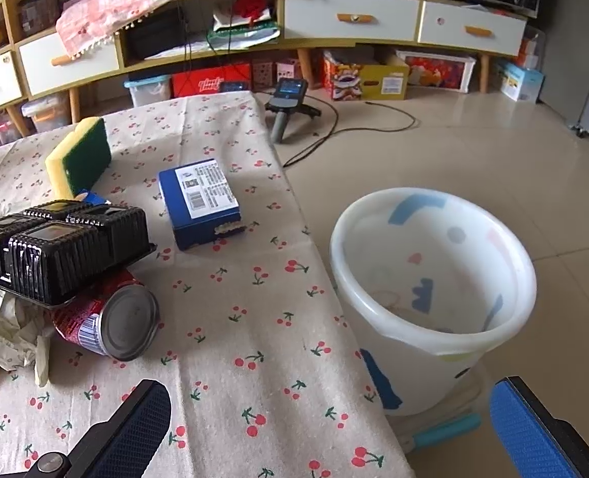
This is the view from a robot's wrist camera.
**How far are the spot at pixel <397, 475> and the blue box at <201, 202> from each other? I need it in cm.**
approximately 24.1 cm

**How long would a straight line from the white bin at <433, 290> to the spot at pixel <349, 217> be? I need it in cm.**
approximately 17.7 cm

**From this vantage point, how far off is the white bin at <433, 290>? I need it in cm.**
approximately 42.4 cm

**Tell me which of the blue box at <201, 202> and the spot at pixel <397, 475> sits nearer to the lens.**
the spot at pixel <397, 475>

**How much depth separates the spot at pixel <173, 265> from the spot at pixel <448, 64>? I need it in cm.**
approximately 101.4 cm

**Let me know the depth of the spot at pixel <85, 303>. I need it in cm.**
approximately 19.9 cm

**Compare the depth of the spot at pixel <50, 55> and the spot at pixel <349, 217>. Which is farther?**
the spot at pixel <50, 55>

**How far is the spot at pixel <85, 303> from the spot at pixel <173, 265>? I need it in cm.**
approximately 8.5 cm

